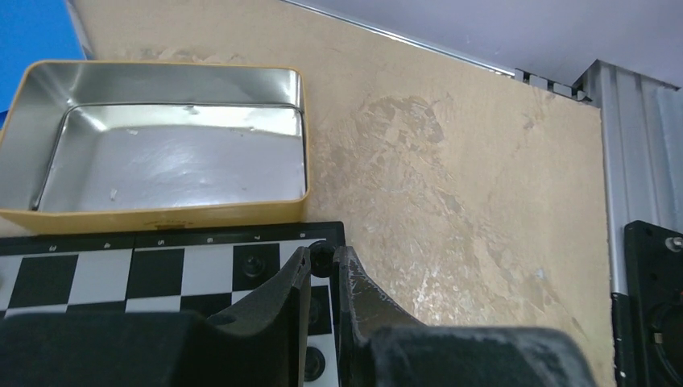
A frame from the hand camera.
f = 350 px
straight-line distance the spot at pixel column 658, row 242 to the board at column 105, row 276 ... 42.7 centimetres
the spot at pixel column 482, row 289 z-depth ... 26.6 centimetres
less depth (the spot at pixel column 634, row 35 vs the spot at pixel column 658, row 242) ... the spot at pixel column 658, row 242
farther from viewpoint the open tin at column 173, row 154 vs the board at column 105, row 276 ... the open tin
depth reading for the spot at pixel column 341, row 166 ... 29.4 centimetres
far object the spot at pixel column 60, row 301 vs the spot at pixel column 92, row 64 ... the spot at pixel column 92, row 64
